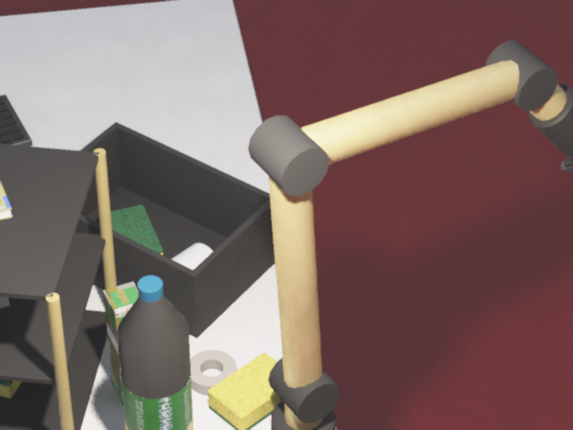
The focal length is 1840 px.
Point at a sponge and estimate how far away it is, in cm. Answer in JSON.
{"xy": [245, 394], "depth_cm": 245.1}
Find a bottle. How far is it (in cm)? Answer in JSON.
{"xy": [155, 362], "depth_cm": 224.0}
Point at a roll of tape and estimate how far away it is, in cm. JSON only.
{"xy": [208, 363], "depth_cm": 252.6}
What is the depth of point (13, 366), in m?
2.325
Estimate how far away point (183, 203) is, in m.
2.748
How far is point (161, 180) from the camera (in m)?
2.748
